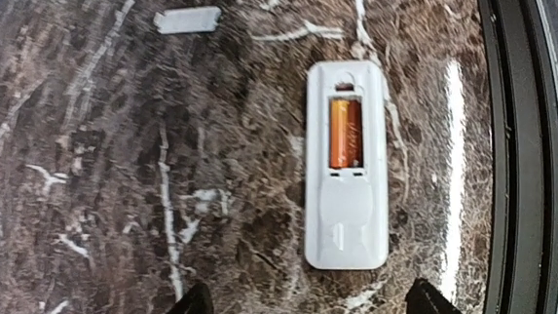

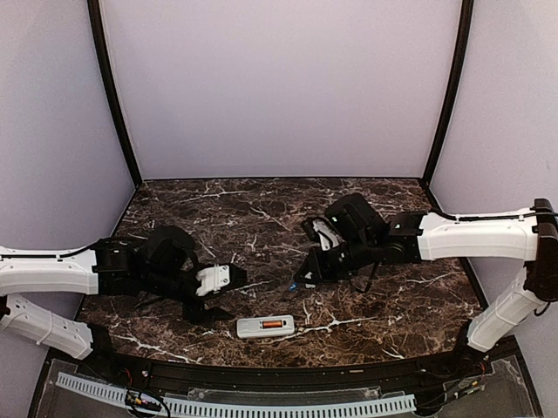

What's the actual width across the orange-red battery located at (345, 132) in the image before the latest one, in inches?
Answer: 0.8
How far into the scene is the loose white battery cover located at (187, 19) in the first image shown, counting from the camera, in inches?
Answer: 10.7
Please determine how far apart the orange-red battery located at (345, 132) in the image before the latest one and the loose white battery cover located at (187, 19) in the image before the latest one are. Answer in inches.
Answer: 6.9
